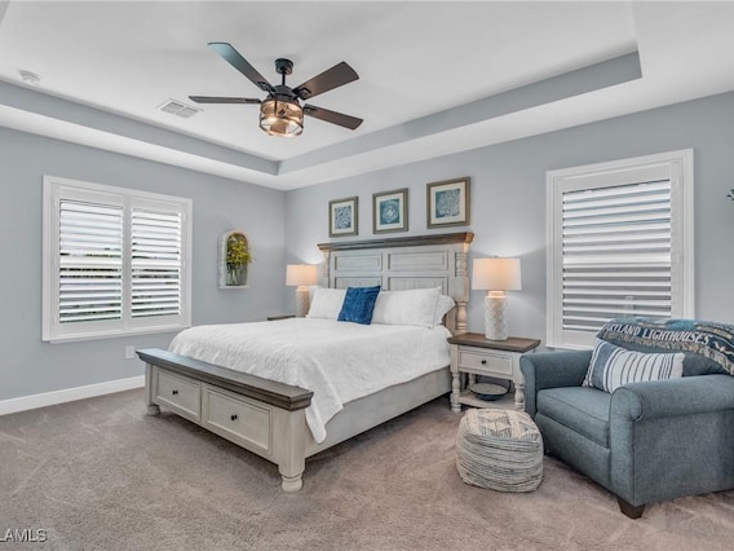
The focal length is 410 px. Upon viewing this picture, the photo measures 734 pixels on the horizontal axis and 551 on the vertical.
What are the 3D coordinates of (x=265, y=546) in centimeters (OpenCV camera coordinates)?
(-46, 124, 187)

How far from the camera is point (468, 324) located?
4.26m

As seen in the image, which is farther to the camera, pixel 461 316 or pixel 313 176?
pixel 313 176

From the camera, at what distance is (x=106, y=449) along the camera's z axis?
289cm

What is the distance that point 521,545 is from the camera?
1.86 metres

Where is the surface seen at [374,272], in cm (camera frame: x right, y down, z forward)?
(9, -4, 485)

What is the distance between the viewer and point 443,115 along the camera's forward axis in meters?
3.73

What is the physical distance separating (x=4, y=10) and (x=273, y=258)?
4.01m

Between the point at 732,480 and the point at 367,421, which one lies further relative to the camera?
the point at 367,421

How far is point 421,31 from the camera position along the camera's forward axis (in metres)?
2.56

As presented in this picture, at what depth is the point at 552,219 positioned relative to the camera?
370 centimetres

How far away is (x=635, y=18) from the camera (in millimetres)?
2137

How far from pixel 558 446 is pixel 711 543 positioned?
31.7 inches

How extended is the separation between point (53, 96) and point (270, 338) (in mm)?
2775

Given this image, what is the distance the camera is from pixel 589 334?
11.5 ft

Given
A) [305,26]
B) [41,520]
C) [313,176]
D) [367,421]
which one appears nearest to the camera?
[41,520]

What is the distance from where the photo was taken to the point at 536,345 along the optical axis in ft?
11.8

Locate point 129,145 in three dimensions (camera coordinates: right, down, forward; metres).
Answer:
(-2.40, -1.31, 4.15)

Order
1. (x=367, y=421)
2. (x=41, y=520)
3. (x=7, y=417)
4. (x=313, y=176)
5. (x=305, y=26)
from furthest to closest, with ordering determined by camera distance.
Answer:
(x=313, y=176) → (x=7, y=417) → (x=367, y=421) → (x=305, y=26) → (x=41, y=520)

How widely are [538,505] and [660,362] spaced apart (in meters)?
1.12

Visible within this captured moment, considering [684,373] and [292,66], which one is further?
[292,66]

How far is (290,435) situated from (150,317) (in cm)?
308

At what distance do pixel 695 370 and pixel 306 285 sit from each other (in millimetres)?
4084
